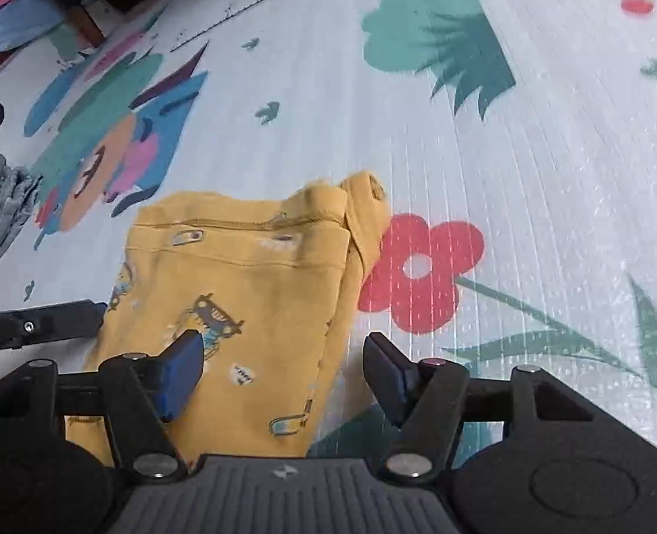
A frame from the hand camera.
Q1. I'd like to know which is nearer the camera: the surface at (543, 112) or the surface at (284, 435).
A1. the surface at (284, 435)

Q2. Less than 0.09 metres between the lens and the surface at (573, 242)? True or false?
A2. false

Q3. How far off is the surface at (616, 356) from whoever took this picture, in m? A rough figure will do.
A3. 0.12 metres

Q4. What's the distance from my viewpoint to the surface at (204, 261), in m? A rough figure will do.
A4. 0.18 metres

Q5. distance camera the surface at (216, 263)
In m, please. A rough figure will do.
A5. 0.18 metres

Q6. camera to the surface at (209, 170) distance pls
In m, please. A rough figure will do.
A6. 0.29 metres

